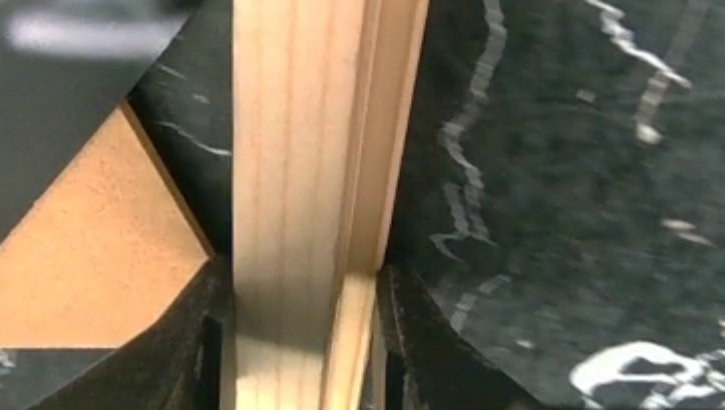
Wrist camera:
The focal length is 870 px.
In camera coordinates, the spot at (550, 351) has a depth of 15.5 cm.
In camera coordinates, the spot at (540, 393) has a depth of 16.4 cm.
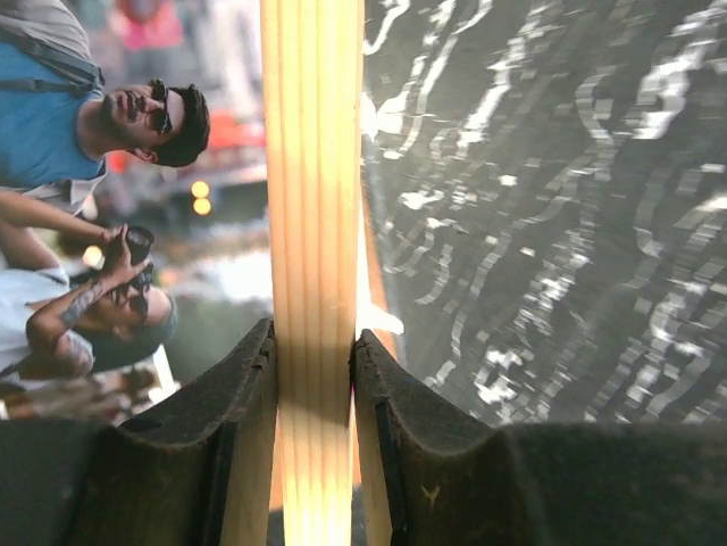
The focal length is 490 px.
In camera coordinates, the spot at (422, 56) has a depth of 25.2 cm.
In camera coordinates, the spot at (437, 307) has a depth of 31.0 cm.
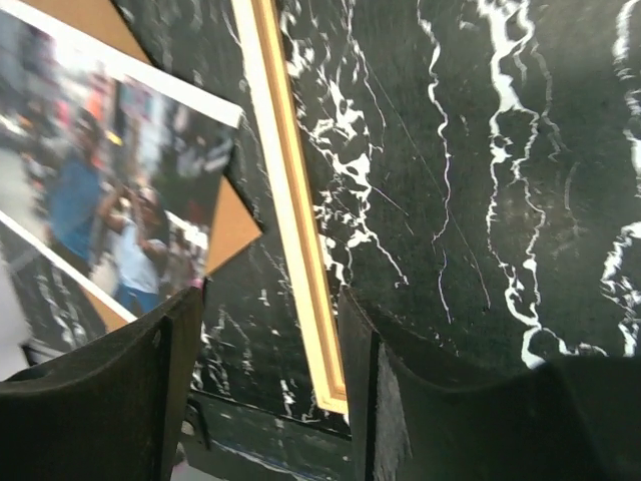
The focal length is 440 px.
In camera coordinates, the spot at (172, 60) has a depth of 34.6 cm.
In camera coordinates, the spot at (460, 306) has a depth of 30.0 cm.
